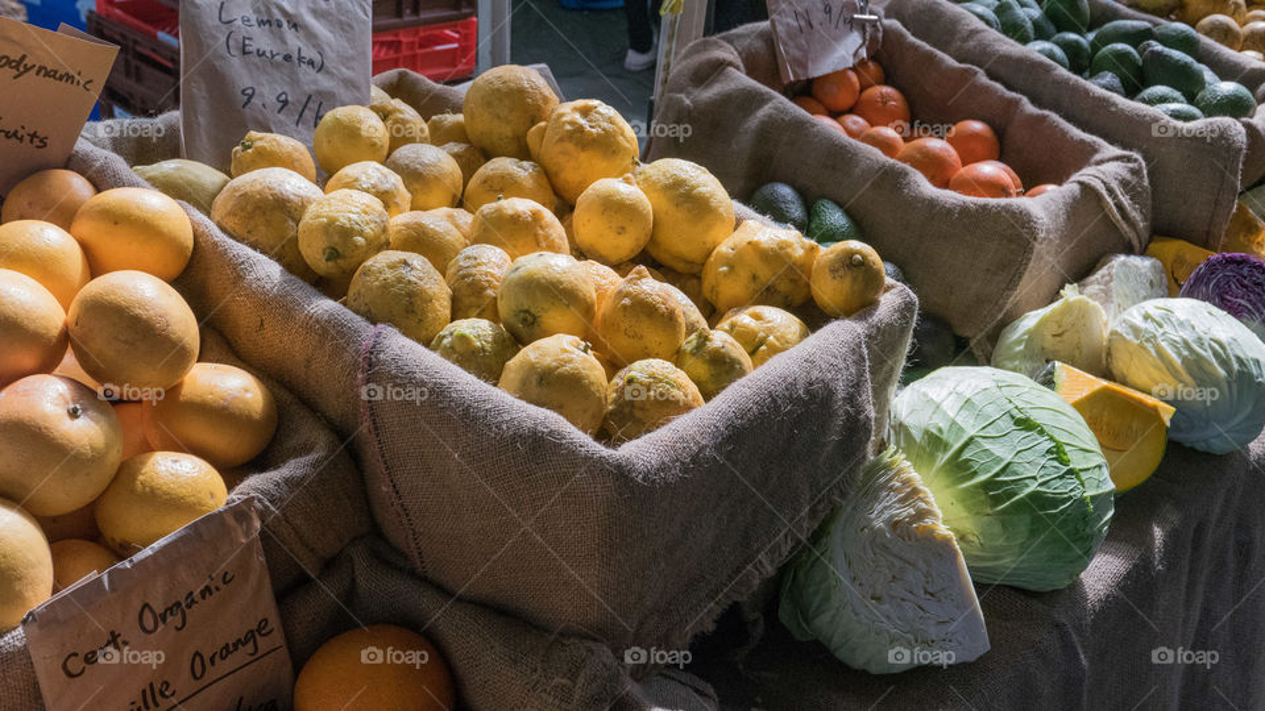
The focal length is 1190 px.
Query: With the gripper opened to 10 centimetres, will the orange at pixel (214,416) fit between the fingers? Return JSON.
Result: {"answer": true}
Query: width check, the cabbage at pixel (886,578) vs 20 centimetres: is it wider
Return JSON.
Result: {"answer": false}
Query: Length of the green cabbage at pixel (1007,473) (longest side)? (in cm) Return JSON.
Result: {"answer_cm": 18.7}
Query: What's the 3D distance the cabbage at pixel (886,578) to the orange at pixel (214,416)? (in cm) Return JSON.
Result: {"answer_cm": 46.9}
